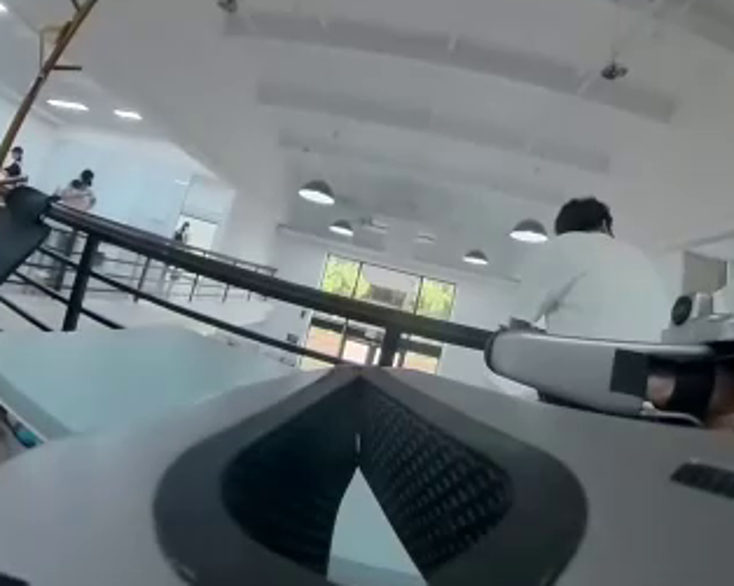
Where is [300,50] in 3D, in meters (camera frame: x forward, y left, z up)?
(3.606, 0.835, 2.958)

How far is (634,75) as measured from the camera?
2671 mm

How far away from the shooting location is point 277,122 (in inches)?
211.41

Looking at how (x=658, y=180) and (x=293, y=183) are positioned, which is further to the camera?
(x=293, y=183)

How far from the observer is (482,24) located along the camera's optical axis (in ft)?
8.69

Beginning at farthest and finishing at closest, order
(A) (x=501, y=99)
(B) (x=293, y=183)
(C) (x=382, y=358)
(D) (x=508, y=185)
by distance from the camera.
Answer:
(B) (x=293, y=183)
(D) (x=508, y=185)
(A) (x=501, y=99)
(C) (x=382, y=358)

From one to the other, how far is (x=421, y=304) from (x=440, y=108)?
3.86m

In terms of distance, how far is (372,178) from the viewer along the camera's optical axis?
6.37 meters

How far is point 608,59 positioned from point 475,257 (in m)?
4.48

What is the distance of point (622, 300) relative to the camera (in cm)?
96.9

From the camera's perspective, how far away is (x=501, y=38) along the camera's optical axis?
277.3cm

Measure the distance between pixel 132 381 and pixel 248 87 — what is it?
515.7 cm

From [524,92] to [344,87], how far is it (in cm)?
238.8

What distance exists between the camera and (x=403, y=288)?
22.837 ft

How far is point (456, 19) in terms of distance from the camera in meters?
2.67

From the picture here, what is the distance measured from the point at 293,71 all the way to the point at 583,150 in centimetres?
416.5

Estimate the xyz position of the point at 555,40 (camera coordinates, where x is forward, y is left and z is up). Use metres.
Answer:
(2.597, -1.890, 2.314)

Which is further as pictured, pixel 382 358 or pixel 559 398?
pixel 382 358

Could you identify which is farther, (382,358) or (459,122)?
(459,122)

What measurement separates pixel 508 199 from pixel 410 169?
6.009 ft

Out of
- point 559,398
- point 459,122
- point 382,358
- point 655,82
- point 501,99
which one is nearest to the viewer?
point 559,398

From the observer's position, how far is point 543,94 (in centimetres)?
335.3

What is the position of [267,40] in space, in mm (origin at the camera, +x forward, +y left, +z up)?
(3503, 1253, 3057)
